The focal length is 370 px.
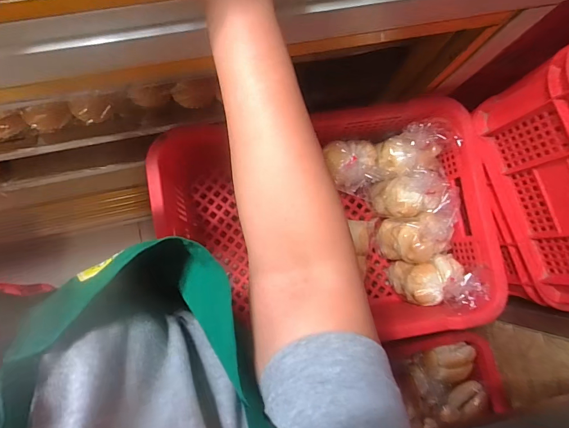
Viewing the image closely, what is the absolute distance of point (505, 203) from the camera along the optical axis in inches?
23.47

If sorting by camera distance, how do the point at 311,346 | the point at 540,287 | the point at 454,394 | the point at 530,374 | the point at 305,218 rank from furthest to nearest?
the point at 454,394, the point at 530,374, the point at 540,287, the point at 305,218, the point at 311,346

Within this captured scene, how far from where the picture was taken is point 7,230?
3.047 feet

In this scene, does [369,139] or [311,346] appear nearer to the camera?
[311,346]

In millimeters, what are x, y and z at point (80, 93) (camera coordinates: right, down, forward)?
(-285, -169, 516)

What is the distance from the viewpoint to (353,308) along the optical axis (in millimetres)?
256

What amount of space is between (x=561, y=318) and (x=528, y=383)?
169 millimetres

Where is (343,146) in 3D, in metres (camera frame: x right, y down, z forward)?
(0.103, -0.118, 0.643)

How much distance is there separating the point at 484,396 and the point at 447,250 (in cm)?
37.0

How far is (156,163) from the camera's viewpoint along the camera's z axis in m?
0.550

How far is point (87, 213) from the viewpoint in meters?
1.002

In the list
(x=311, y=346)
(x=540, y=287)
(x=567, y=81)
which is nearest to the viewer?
(x=311, y=346)

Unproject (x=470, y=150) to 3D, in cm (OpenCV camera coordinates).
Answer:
(29.9, -10.2, 59.1)

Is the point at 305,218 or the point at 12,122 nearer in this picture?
the point at 305,218

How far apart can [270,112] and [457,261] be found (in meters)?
0.534

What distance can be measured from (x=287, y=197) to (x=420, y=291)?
0.468 metres

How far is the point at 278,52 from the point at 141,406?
0.799ft

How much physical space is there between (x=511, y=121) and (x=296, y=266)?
462 millimetres

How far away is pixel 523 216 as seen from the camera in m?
0.583

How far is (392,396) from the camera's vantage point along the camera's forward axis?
22.7cm

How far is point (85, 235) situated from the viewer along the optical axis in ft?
3.392

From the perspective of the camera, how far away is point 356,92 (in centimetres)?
76.4

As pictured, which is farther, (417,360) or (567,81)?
(417,360)
